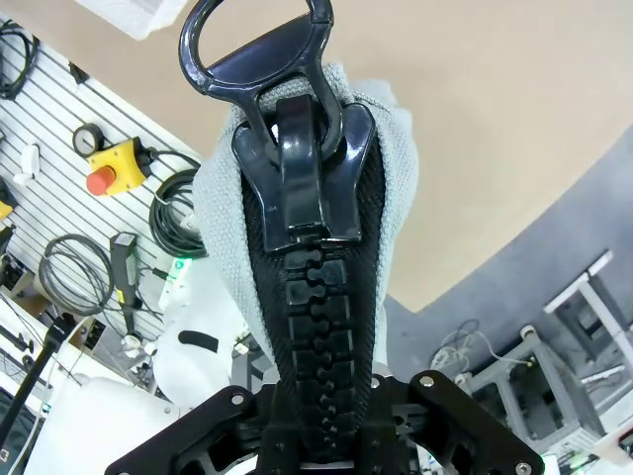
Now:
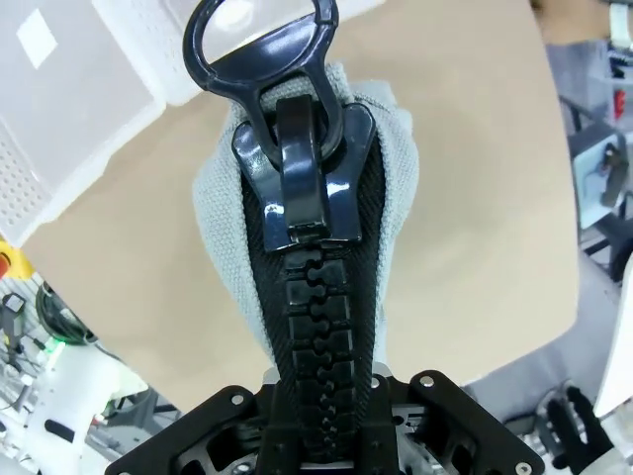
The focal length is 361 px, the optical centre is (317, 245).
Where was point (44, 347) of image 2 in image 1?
[167, 275]
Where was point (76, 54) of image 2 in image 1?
out of view
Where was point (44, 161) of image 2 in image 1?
out of view
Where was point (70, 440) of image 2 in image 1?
[213, 349]
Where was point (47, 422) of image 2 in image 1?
[182, 333]
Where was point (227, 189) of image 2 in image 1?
moved
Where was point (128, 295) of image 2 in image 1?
hidden
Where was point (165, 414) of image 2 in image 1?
hidden
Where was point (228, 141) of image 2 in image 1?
on the gripper
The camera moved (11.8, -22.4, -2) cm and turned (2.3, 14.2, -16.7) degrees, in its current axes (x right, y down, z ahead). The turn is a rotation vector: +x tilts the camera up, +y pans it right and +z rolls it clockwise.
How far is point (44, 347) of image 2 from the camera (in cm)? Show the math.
Same point in image 1: (167, 275)
Lens distortion: too large to triangulate
Depth by eye: about 53.7 cm
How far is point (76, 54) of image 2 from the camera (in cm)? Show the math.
Same point in image 1: out of view, so can't triangulate
Depth by eye: about 23.3 cm
